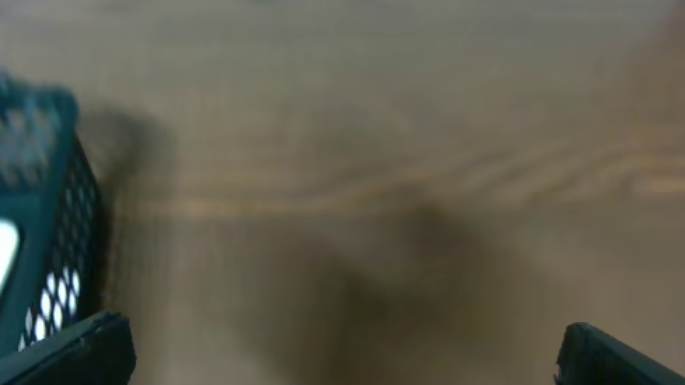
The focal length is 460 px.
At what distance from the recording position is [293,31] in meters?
0.425

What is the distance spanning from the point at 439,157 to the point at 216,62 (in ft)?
0.685

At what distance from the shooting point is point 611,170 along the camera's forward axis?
1.151ft

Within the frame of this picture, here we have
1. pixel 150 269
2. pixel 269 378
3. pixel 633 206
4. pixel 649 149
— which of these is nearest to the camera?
pixel 269 378

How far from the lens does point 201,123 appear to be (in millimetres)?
354

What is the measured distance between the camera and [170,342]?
0.260 meters

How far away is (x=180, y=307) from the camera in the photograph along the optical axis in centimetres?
27.1

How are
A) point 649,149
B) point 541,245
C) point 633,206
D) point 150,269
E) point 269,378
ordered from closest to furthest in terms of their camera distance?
point 269,378
point 150,269
point 541,245
point 633,206
point 649,149

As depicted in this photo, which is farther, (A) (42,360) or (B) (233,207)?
(B) (233,207)

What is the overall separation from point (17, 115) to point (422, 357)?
0.882 ft

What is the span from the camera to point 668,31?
0.460 m

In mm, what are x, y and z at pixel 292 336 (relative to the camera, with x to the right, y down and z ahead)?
(-29, 84, 266)

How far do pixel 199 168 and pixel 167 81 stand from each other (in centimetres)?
9.9

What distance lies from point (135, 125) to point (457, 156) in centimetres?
25.0

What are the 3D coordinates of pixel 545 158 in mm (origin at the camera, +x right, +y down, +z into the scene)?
(158, -26, 354)

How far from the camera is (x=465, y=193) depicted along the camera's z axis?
1.083ft

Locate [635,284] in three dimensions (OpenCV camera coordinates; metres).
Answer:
(0.192, 0.061, 0.297)

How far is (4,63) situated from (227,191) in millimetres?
240

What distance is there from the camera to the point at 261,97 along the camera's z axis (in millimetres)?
374

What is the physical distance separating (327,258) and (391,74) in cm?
18.7

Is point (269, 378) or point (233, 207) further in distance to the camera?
point (233, 207)

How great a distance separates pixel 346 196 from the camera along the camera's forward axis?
324mm

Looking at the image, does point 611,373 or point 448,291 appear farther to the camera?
point 448,291
